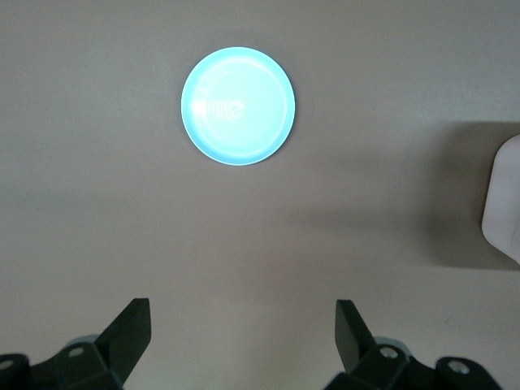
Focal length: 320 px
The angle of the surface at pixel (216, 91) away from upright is 88°.
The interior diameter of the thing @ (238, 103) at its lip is 17.3 centimetres.
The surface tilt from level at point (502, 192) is 85°.
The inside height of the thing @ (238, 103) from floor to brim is 1.1 centimetres.
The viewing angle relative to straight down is 12°.
